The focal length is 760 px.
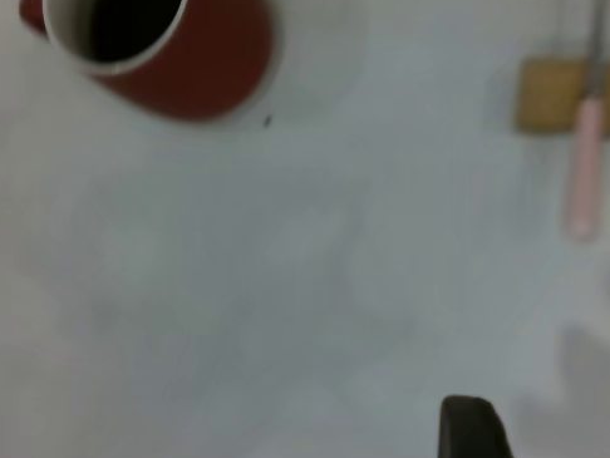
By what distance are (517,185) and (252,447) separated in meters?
0.195

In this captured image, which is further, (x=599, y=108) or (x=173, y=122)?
(x=173, y=122)

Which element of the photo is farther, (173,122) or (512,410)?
(173,122)

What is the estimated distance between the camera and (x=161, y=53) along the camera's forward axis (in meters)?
0.346

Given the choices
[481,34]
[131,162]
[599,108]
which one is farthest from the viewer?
[131,162]

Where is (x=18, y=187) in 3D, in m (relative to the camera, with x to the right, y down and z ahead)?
(-0.179, -0.026, 0.479)

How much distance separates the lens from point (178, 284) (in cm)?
43.5

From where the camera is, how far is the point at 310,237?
1.358 ft

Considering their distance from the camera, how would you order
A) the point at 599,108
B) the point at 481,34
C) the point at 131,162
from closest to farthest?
the point at 599,108
the point at 481,34
the point at 131,162

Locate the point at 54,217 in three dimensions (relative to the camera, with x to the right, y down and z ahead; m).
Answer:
(-0.153, -0.007, 0.468)

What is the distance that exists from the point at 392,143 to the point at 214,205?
10.7 cm

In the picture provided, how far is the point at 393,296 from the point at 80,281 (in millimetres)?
189

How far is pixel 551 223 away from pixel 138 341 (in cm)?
23.5

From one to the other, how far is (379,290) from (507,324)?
0.217 ft

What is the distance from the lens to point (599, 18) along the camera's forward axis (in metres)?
0.379

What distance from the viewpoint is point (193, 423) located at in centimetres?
42.1

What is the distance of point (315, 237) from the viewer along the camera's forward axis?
41.3 cm

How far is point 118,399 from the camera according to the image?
0.438 m

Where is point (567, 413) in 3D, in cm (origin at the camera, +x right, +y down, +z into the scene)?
(12.3, 8.7, 35.9)

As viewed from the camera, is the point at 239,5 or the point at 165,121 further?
the point at 165,121

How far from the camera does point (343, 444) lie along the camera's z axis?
39.2 centimetres

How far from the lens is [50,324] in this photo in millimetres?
456

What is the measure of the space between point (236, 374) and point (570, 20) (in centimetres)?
25.3
